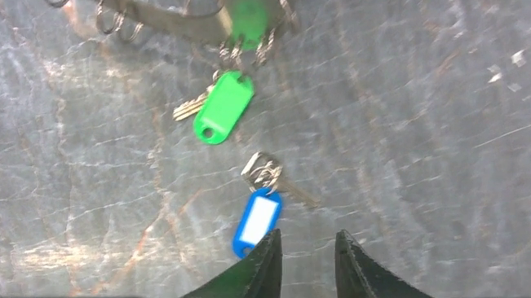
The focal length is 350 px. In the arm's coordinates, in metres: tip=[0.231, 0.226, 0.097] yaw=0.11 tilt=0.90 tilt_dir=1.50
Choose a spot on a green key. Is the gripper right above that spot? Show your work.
Green key: pixel (230, 95)
Where the gripper would land: (281, 220)
Gap right in the image ≈ -0.033 m
Gap up in the image ≈ 0.079 m
Image right, in the arm's axes = (cos(yaw), sin(yaw)) = (cos(0.11), sin(0.11)) = (0.994, 0.110)
Image up, in the arm's axes = (-sin(yaw), cos(yaw)) = (-0.110, 0.994)
Move = gap right · image right + gap up · image up = -0.033 · (0.994, 0.110) + 0.079 · (-0.110, 0.994) = (-0.041, 0.075) m
New position = tip + move = (0.231, 0.226) + (-0.041, 0.075) = (0.190, 0.301) m
Distance to move = √((-0.041)² + 0.075²) = 0.085 m
Lined up (within 0.02 m)? 0.085 ≥ 0.02, so no
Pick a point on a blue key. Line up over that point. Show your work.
Blue key: pixel (263, 208)
Where the gripper would land: (281, 220)
Gap right in the image ≈ -0.011 m
Gap up in the image ≈ 0.009 m
Image right, in the arm's axes = (cos(yaw), sin(yaw)) = (cos(0.11), sin(0.11)) = (0.994, 0.110)
Image up, in the arm's axes = (-sin(yaw), cos(yaw)) = (-0.110, 0.994)
Move = gap right · image right + gap up · image up = -0.011 · (0.994, 0.110) + 0.009 · (-0.110, 0.994) = (-0.012, 0.008) m
New position = tip + move = (0.231, 0.226) + (-0.012, 0.008) = (0.219, 0.234) m
Distance to move = √((-0.012)² + 0.008²) = 0.014 m
Already lined up (within 0.02 m)? 0.014 < 0.02, so yes
